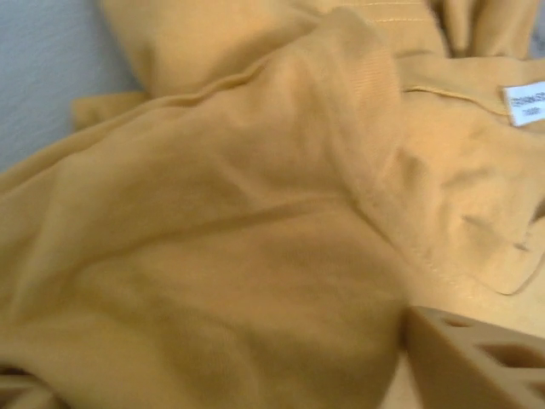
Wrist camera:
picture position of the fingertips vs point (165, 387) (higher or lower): higher
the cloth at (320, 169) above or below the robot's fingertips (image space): above
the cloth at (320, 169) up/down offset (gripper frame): 0.043 m up
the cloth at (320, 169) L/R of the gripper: right
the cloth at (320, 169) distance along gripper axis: 0.008 m
